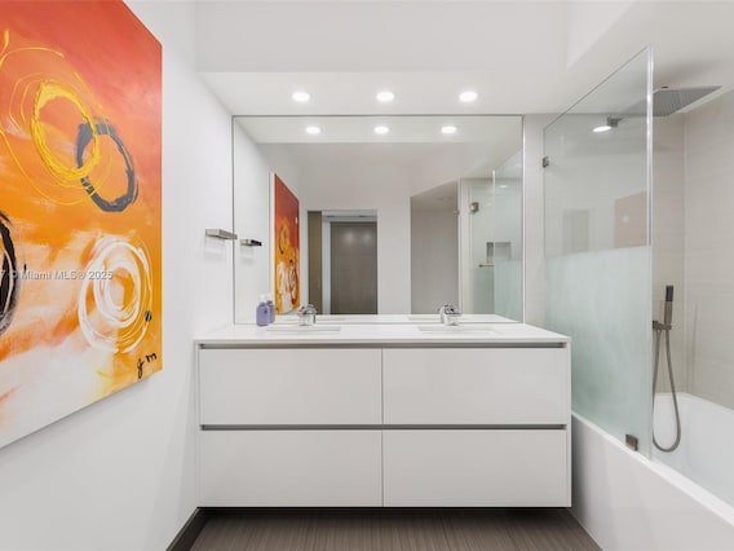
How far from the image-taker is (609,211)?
1700 millimetres

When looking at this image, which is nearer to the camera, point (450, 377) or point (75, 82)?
point (75, 82)

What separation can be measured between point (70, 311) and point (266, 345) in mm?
860

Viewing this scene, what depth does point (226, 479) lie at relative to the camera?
1725 mm

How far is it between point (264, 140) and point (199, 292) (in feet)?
3.38

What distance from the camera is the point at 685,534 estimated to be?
4.11ft

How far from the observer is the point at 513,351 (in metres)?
1.74

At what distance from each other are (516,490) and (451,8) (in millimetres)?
2213

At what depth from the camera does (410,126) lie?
2175mm

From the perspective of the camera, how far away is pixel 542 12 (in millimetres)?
1702

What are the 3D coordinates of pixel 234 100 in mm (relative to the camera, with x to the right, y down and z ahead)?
(-708, -933, 1977)

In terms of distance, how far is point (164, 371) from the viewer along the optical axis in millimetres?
1452

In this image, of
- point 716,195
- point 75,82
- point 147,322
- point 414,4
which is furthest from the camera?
point 716,195

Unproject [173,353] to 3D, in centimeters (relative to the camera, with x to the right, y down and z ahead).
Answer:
(-80, 32, 152)

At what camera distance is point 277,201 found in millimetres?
2242

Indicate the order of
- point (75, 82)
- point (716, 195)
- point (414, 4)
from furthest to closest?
point (716, 195)
point (414, 4)
point (75, 82)

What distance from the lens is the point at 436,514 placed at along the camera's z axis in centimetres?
185

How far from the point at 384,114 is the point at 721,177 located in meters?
1.85

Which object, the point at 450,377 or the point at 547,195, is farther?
the point at 547,195

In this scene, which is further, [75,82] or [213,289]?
[213,289]

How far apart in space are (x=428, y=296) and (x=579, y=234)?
0.85 m

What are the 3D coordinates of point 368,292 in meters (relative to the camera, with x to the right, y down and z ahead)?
(0.01, 0.10, 2.24)

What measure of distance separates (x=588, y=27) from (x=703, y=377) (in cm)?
194
